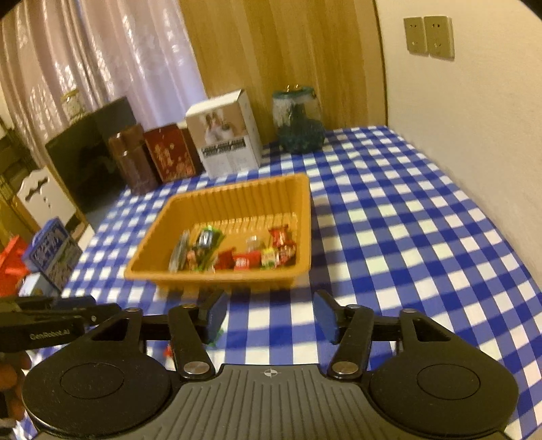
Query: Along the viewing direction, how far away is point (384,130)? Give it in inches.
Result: 25.5 in
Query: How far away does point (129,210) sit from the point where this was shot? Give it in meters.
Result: 0.609 m
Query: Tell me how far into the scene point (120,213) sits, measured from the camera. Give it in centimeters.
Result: 61.0 cm
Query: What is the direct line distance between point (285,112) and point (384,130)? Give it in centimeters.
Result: 31.8 cm
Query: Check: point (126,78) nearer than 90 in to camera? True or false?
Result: True
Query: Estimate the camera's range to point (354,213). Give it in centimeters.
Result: 41.7 cm
